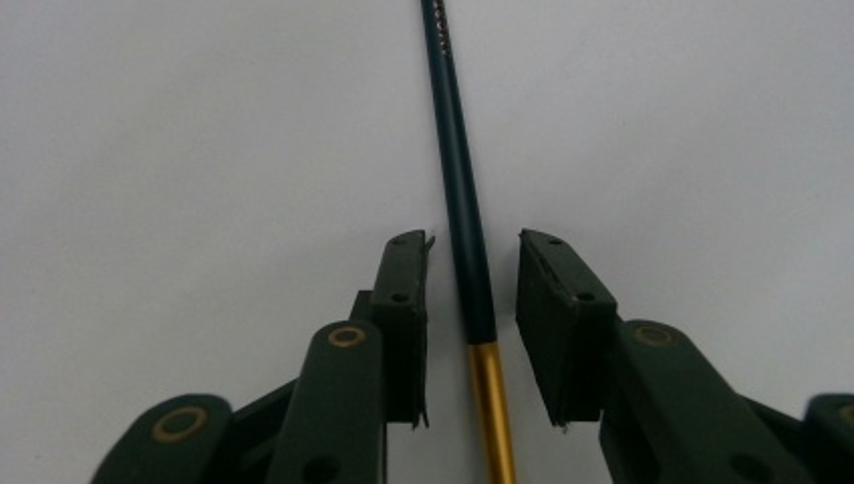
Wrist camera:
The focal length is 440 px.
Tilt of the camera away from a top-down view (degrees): 4
